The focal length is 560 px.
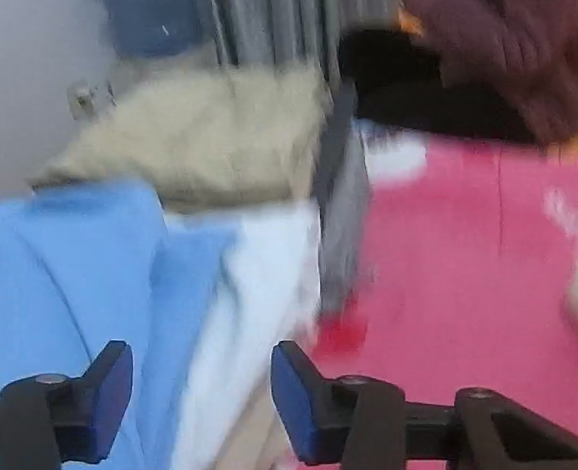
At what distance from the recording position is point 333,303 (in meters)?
0.49

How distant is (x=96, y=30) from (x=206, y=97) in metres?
1.10

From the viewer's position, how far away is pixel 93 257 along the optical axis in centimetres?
29.5

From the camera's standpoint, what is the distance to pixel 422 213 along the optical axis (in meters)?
0.58

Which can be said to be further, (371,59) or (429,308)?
(371,59)

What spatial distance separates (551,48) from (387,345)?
63.7cm

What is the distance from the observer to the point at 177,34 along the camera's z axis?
1.45 m

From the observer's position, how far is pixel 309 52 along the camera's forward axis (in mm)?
1491

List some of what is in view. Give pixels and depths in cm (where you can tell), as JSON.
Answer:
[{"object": "blue garment", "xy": [7, 305], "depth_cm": 27.1}, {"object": "white cloth", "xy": [256, 275]}, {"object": "pink bed sheet", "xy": [453, 275], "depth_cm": 51.0}, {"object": "beige folded cloth", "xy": [213, 132], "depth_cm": 47.2}]

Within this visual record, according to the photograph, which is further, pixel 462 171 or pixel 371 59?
pixel 371 59

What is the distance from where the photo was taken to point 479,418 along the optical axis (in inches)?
3.30

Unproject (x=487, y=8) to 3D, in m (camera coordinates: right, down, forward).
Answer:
(0.344, -0.372, 0.850)

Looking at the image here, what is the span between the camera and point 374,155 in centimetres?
67.4

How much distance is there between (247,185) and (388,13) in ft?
3.83

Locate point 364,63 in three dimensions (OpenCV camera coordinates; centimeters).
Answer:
(16.7, -36.2, 115.8)

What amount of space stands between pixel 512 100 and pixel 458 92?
3.89 inches

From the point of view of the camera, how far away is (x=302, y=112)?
49.6 centimetres
